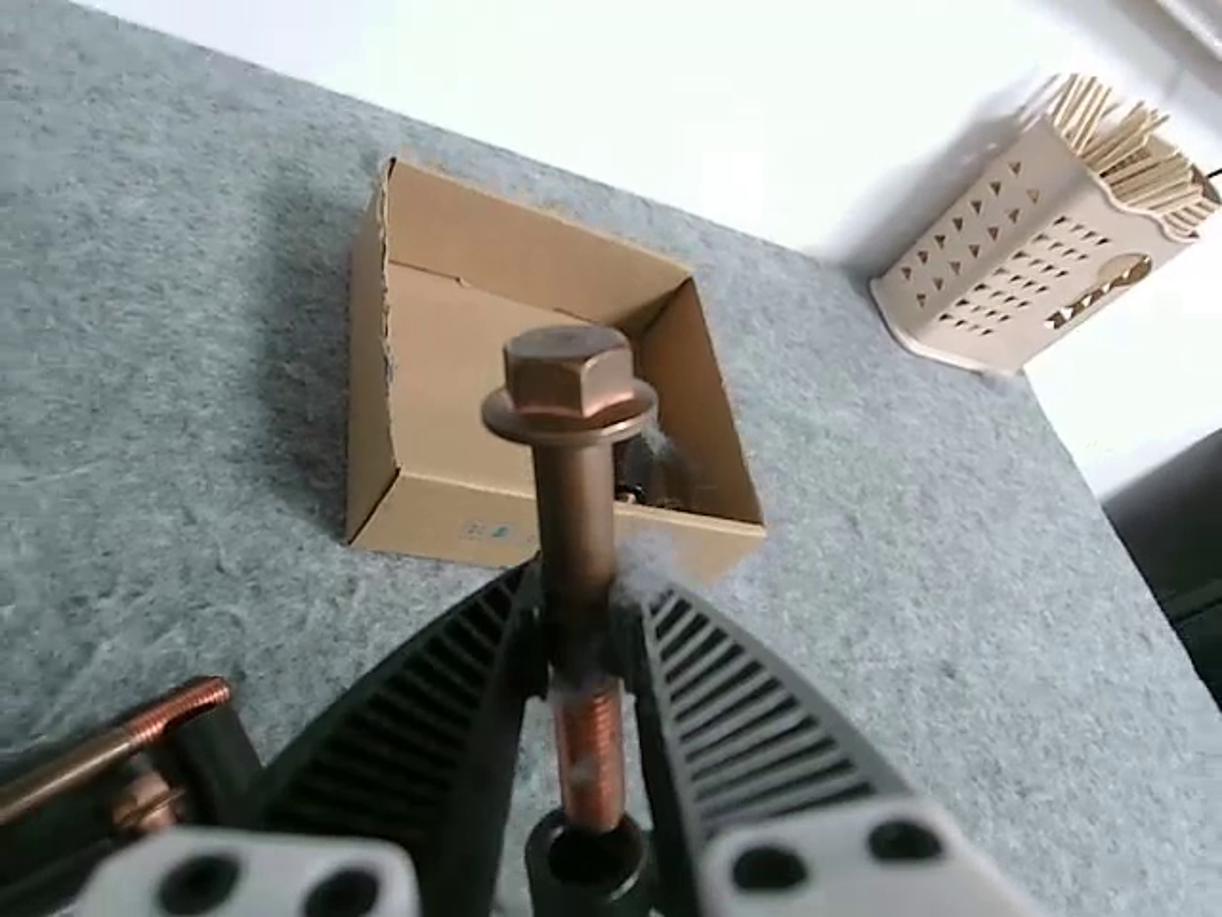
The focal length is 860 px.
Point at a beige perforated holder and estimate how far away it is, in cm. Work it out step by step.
Location: (1037, 247)
Endpoints: (933, 358), (1106, 188)
Span in the image = sqrt((1106 - 933)^2 + (358 - 188)^2) = 243 px
Real span ≈ 15.9 cm
Distance from the camera = focal length * real span / span in the image = 860 * 15.9 / 243 = 56.3 cm
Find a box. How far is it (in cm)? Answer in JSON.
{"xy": [461, 268], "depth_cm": 39.8}
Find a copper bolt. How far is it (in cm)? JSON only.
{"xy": [117, 744], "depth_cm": 22.2}
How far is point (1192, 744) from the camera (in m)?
0.53
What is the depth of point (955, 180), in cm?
60.4
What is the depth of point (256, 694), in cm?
25.5
